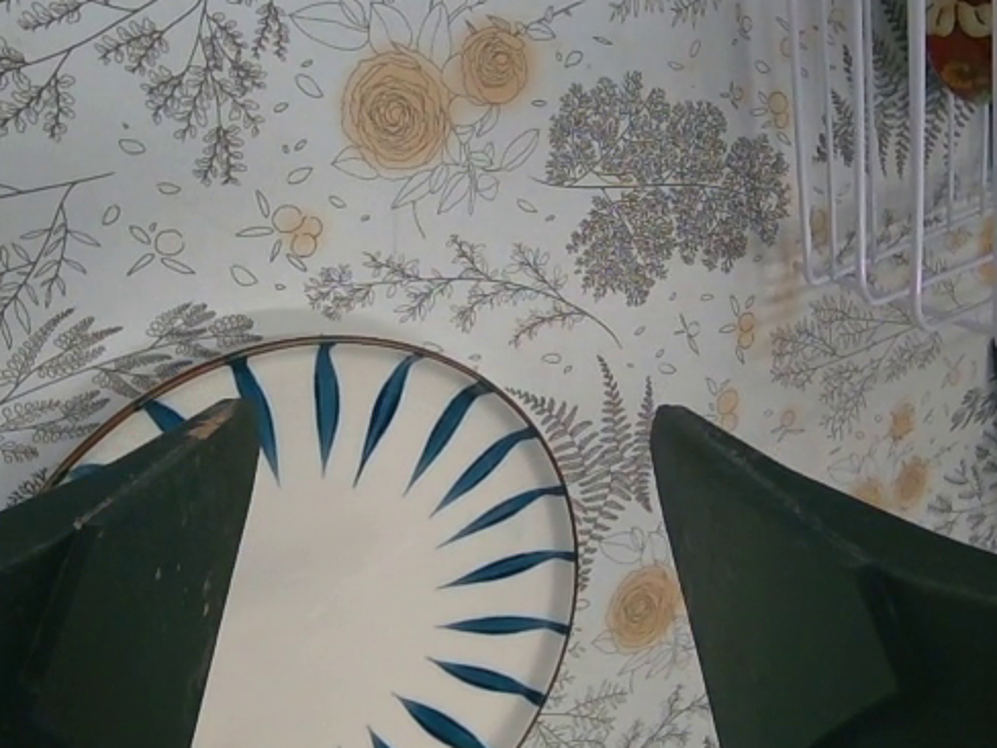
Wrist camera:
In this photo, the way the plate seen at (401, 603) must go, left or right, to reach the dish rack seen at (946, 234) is right.
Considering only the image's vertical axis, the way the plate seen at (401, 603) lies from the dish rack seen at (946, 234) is down.
